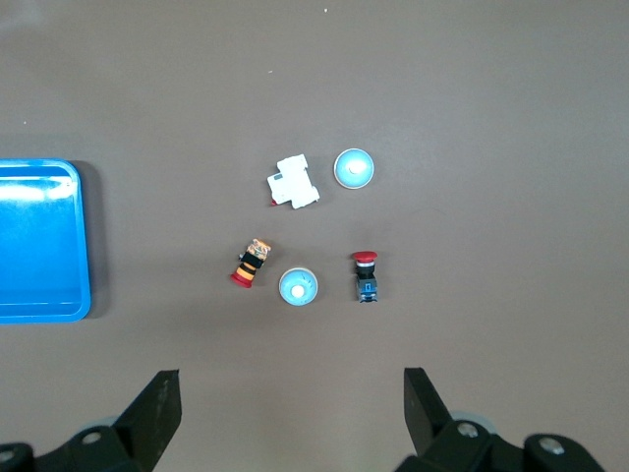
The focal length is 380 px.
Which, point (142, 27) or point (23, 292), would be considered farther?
point (23, 292)

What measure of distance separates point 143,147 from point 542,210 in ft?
2.175

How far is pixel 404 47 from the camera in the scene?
59.7 centimetres

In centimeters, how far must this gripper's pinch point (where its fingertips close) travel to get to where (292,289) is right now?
44.2

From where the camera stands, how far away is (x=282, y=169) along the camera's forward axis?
0.586 metres

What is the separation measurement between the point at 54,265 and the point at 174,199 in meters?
0.234

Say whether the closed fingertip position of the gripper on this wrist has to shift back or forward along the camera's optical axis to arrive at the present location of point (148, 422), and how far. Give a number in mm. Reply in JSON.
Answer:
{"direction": "back", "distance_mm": 43}

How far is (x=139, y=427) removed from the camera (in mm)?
114

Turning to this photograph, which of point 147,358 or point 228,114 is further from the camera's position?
point 147,358

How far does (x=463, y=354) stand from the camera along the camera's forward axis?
2.156 ft

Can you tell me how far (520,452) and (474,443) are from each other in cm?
1.5

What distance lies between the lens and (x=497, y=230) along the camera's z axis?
63.2 centimetres

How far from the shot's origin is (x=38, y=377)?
65.7cm

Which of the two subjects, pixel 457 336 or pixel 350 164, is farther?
pixel 457 336

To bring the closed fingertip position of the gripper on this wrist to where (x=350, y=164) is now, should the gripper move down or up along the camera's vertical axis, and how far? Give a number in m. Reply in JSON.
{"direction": "up", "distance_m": 0.172}

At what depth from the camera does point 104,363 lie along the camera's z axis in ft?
2.149

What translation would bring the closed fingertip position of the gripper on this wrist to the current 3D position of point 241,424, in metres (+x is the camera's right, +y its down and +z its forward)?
(-0.123, 0.271, 0.506)

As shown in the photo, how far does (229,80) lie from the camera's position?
60.2 cm

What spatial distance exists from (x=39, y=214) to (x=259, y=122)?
39.4cm

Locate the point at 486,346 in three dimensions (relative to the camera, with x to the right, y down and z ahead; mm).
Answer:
(293, 189, 656)

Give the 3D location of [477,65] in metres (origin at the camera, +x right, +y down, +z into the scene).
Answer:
(0.255, -0.274, 0.601)

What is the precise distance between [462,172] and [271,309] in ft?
1.277

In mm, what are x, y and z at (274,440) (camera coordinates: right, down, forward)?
(-75, 361, 674)

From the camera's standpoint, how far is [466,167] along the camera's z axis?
62.0cm

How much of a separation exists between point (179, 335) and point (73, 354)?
0.189 meters
